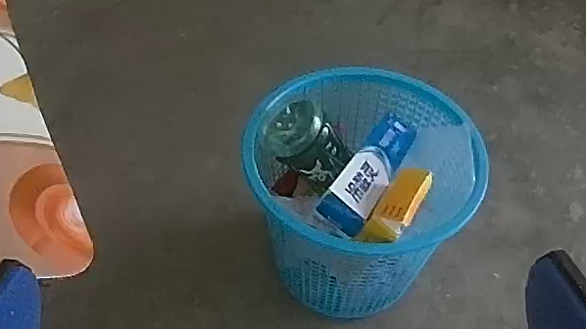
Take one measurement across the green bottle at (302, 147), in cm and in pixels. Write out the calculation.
True span ≈ 6.0 cm
Edge pixels: (288, 166), (325, 120)
Span in pixels = √((325 − 288)² + (166 − 120)²) = 59 px
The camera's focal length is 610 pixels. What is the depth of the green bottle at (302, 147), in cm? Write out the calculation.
Distance from the camera = focal length × true span / span in pixels = 610 × 6.0 / 59 = 62.0 cm
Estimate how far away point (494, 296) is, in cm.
71.8
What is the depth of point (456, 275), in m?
0.741
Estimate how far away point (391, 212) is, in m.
0.527
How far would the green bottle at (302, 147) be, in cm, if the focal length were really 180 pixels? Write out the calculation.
Distance from the camera = focal length × true span / span in pixels = 180 × 6.0 / 59 = 18.3 cm
